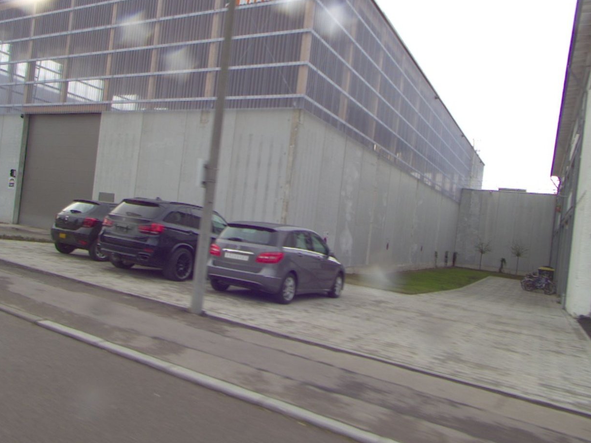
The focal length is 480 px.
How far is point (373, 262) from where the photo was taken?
2760 cm

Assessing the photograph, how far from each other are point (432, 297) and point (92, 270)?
1074cm

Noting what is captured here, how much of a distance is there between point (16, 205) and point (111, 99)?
8.64 m

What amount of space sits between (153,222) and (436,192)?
3447 centimetres

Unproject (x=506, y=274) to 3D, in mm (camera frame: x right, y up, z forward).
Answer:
(19291, -4683, 44947)

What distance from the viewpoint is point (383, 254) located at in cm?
2926

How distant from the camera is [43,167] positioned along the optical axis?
2553 centimetres

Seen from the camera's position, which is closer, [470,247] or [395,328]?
[395,328]

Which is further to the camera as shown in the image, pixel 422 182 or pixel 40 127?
pixel 422 182

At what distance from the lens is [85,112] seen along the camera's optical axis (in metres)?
23.7

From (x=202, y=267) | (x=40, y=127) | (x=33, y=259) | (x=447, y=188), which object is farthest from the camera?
(x=447, y=188)

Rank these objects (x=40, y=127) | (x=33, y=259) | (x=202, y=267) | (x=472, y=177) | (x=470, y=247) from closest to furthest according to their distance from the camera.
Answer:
(x=202, y=267) → (x=33, y=259) → (x=40, y=127) → (x=470, y=247) → (x=472, y=177)

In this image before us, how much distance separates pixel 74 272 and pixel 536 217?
48.5 m

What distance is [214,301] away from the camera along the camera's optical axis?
334 inches

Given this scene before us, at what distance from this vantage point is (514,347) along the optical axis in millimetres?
8322

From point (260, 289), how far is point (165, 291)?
1815mm

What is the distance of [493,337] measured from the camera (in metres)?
8.96

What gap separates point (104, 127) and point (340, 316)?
18.4 meters

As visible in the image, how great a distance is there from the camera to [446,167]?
1709 inches

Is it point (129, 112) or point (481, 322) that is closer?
point (481, 322)

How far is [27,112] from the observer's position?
2586 centimetres

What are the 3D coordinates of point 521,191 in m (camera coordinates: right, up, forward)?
(24.22, 3.16, 52.91)

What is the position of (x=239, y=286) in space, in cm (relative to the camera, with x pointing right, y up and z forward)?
(-111, -124, 941)
